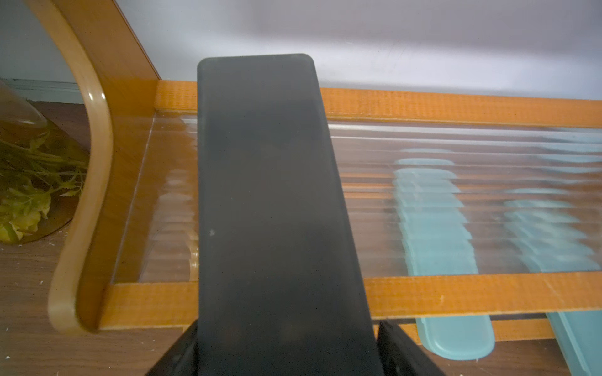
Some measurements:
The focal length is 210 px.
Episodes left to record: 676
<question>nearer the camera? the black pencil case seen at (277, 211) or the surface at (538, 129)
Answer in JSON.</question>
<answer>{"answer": "black pencil case seen at (277, 211)"}</answer>
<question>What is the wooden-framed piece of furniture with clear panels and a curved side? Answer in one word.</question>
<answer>Shelf</answer>
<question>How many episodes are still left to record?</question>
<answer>676 episodes</answer>
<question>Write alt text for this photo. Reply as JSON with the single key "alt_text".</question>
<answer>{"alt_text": "A long black object in front of a wooden rack with clear panels, with pale teal items below and a glass container of green leaves at the left."}</answer>
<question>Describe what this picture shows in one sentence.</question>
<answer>A long, dark, rounded-corner object is held over a wooden rack with clear panels, with light teal items at the lower right and a glass vessel holding leafy stems on the left.</answer>
